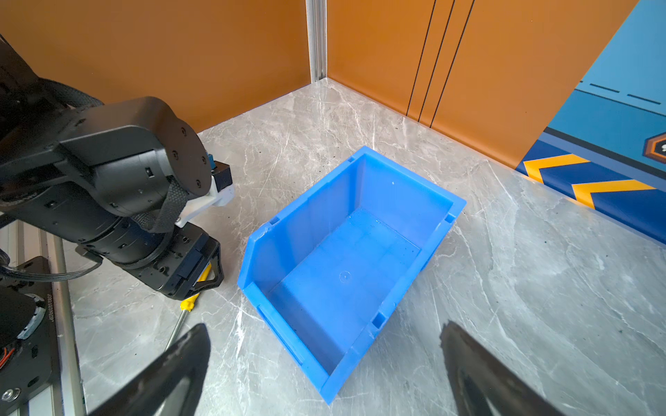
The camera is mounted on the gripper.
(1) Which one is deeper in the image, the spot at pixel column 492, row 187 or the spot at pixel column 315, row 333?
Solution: the spot at pixel column 492, row 187
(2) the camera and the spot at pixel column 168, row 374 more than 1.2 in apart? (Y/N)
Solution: Y
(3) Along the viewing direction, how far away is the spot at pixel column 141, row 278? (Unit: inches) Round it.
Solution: roughly 9 in
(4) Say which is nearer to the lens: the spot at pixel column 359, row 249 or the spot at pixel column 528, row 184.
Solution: the spot at pixel column 359, row 249
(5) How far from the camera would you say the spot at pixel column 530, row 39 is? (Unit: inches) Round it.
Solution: roughly 15 in
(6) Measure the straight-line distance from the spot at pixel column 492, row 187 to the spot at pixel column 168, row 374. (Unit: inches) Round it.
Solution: roughly 20 in
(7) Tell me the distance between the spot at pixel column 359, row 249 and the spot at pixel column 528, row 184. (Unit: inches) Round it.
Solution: roughly 14 in
